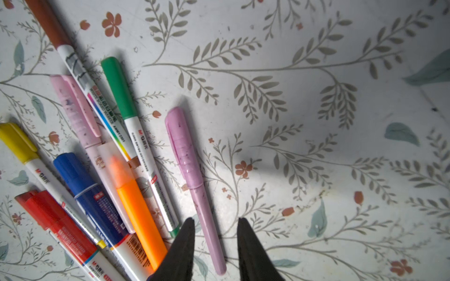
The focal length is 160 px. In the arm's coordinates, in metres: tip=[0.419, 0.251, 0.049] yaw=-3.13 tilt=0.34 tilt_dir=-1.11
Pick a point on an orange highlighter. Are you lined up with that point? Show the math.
Orange highlighter: pixel (121, 174)
Going straight down, the gripper lands at: (221, 194)
Offset right in the picture ≈ -0.083 m
Offset up in the picture ≈ 0.016 m
Picture right, in the arm's axes = (cos(yaw), sin(yaw)) = (cos(-3.13), sin(-3.13)) = (-1.000, -0.012)
Picture up, in the arm's axes = (-sin(yaw), cos(yaw)) = (0.012, -1.000)
Move = offset right × picture right + offset up × picture up = -0.083 × (-1.000, -0.012) + 0.016 × (0.012, -1.000) = (0.083, -0.015) m
Target = tip + move = (0.419, 0.251) + (0.083, -0.015) = (0.502, 0.236) m
Length of the move = √(0.083² + (-0.015)²) = 0.084 m
Lined up (within 0.02 m)? 0.084 ≥ 0.02, so no
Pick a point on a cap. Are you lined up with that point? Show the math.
Cap: pixel (113, 71)
Going straight down, the gripper lands at: (221, 194)
Offset right in the picture ≈ -0.079 m
Offset up in the picture ≈ 0.091 m
Picture right, in the arm's axes = (cos(yaw), sin(yaw)) = (cos(-3.13), sin(-3.13)) = (-1.000, -0.012)
Picture up, in the arm's axes = (-sin(yaw), cos(yaw)) = (0.012, -1.000)
Move = offset right × picture right + offset up × picture up = -0.079 × (-1.000, -0.012) + 0.091 × (0.012, -1.000) = (0.080, -0.090) m
Target = tip + move = (0.419, 0.251) + (0.080, -0.090) = (0.499, 0.161) m
Length of the move = √(0.080² + (-0.090)²) = 0.120 m
Lined up (within 0.02 m)? 0.120 ≥ 0.02, so no
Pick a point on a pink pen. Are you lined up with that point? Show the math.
Pink pen: pixel (180, 138)
Going straight down, the gripper lands at: (221, 194)
Offset right in the picture ≈ -0.029 m
Offset up in the picture ≈ 0.045 m
Picture right, in the arm's axes = (cos(yaw), sin(yaw)) = (cos(-3.13), sin(-3.13)) = (-1.000, -0.012)
Picture up, in the arm's axes = (-sin(yaw), cos(yaw)) = (0.012, -1.000)
Move = offset right × picture right + offset up × picture up = -0.029 × (-1.000, -0.012) + 0.045 × (0.012, -1.000) = (0.030, -0.045) m
Target = tip + move = (0.419, 0.251) + (0.030, -0.045) = (0.449, 0.206) m
Length of the move = √(0.030² + (-0.045)²) = 0.054 m
Lined up (within 0.02 m)? 0.054 ≥ 0.02, so no
